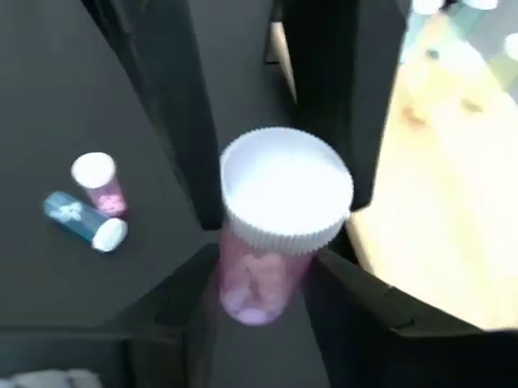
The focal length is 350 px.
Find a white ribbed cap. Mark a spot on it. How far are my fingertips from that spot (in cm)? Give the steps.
Where the fingertips would meet: pixel (259, 254), depth: about 10.9 cm
White ribbed cap: pixel (287, 186), depth: about 6.5 cm
Forward = object depth - fingertip depth = 6.5 - 10.9 = -4.4 cm
Right of the fingertips: about 0.1 cm
Down from the fingertips: about -2.0 cm
Straight-line distance = sqrt(forward^2 + right^2 + down^2) = sqrt((-4.4)^2 + 0.1^2 + (-2.0)^2) = 4.8 cm
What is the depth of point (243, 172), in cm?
6.7
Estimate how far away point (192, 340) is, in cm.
6.3
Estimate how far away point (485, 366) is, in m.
0.039
